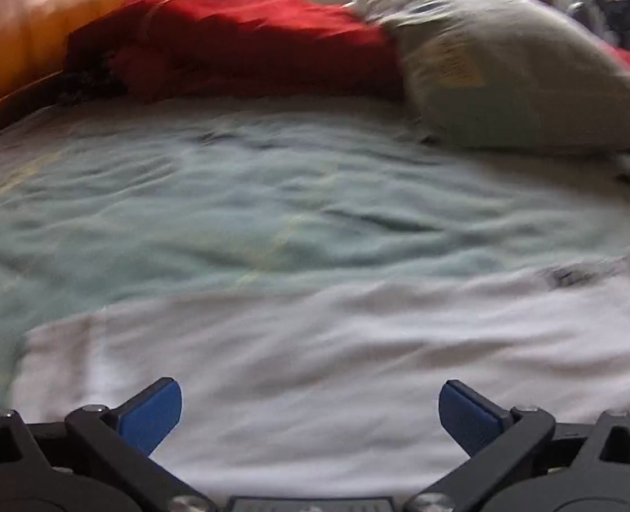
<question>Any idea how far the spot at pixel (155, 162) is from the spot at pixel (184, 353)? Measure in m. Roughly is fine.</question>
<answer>0.28</answer>
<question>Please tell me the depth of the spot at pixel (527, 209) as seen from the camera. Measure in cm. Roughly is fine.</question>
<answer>34</answer>
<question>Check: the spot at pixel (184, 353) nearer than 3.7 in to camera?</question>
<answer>no</answer>
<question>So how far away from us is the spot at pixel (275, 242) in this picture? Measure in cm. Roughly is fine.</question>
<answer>28</answer>
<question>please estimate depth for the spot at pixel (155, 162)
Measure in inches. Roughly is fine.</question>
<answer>16</answer>
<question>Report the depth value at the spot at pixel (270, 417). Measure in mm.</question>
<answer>167</answer>
